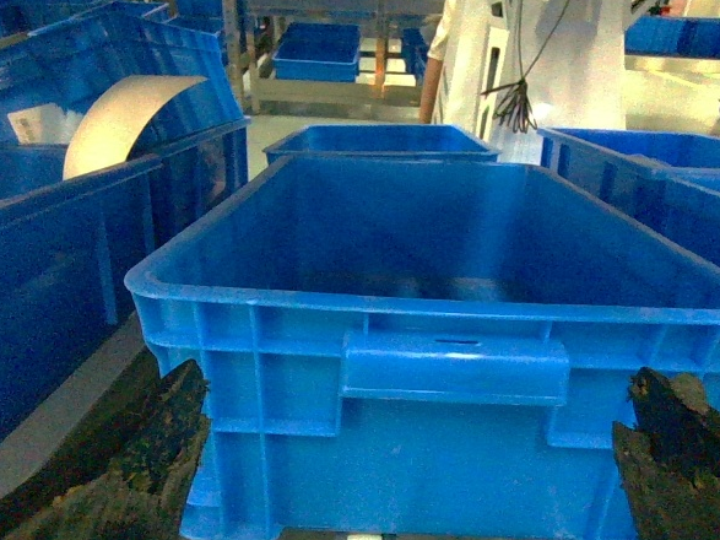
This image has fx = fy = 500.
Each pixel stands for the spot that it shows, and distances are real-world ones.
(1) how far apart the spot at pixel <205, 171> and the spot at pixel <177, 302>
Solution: 0.630 m
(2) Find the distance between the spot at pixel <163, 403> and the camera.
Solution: 0.085 m
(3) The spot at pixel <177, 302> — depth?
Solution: 0.232 m
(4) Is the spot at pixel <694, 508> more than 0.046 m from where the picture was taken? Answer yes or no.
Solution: yes
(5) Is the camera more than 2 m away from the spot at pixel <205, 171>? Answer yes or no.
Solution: no
